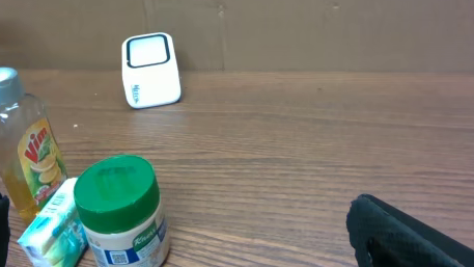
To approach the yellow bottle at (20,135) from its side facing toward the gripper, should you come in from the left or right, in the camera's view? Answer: right
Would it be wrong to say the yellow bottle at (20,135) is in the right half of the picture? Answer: yes
